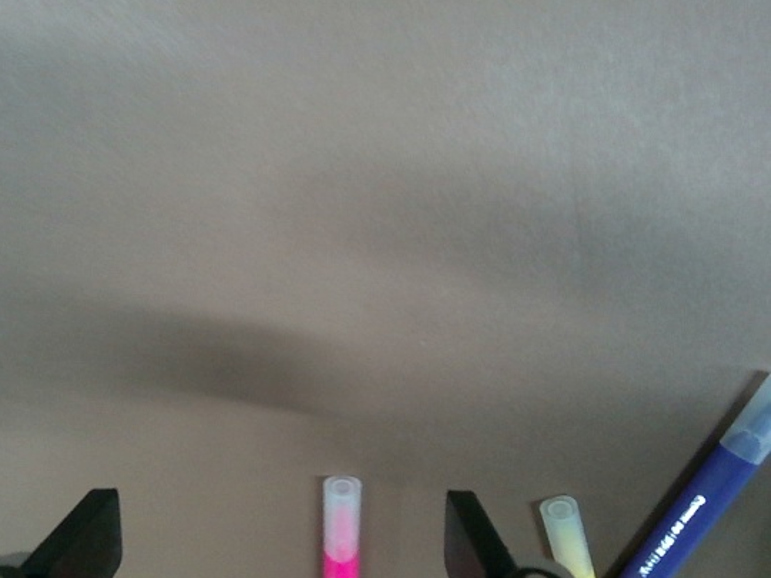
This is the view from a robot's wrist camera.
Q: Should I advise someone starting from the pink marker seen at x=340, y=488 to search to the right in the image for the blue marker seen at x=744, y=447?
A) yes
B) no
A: A)
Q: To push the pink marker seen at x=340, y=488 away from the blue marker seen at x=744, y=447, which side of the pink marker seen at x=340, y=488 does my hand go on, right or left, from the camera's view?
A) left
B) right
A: B)
